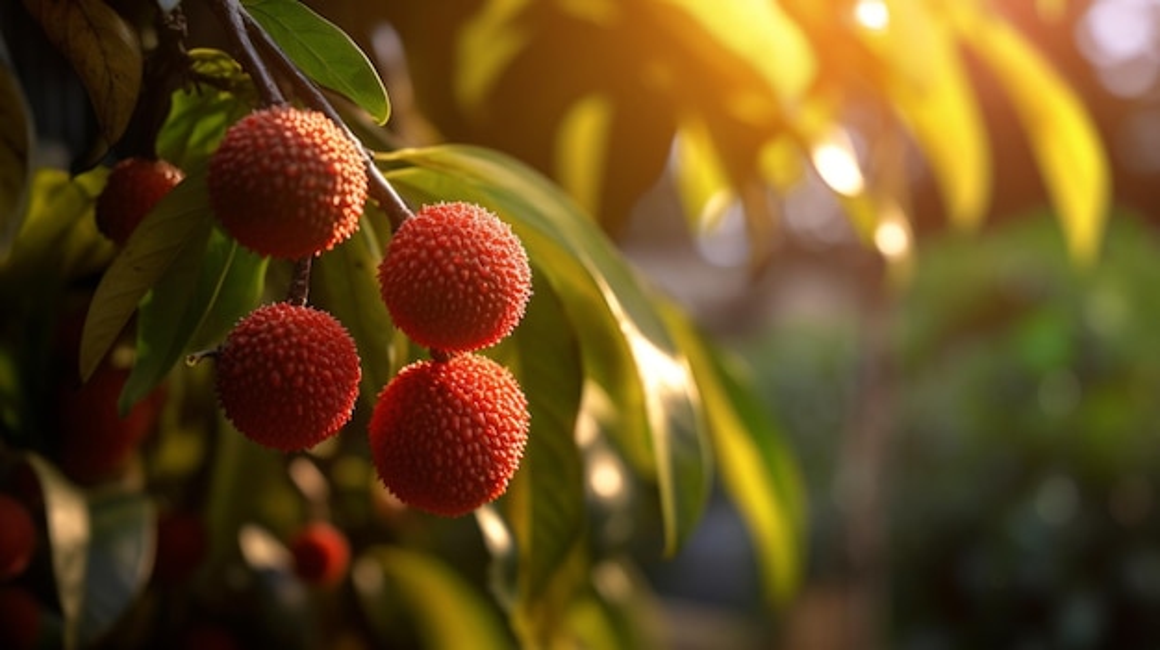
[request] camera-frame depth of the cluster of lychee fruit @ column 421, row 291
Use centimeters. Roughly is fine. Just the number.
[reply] 42
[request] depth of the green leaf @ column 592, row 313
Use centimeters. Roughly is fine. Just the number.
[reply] 57
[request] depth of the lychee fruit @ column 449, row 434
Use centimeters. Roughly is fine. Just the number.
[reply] 44
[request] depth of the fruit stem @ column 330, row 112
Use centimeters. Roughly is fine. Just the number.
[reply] 43
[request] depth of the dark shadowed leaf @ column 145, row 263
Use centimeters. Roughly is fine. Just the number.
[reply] 45
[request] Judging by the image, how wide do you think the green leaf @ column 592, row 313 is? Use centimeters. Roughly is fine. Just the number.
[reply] 3
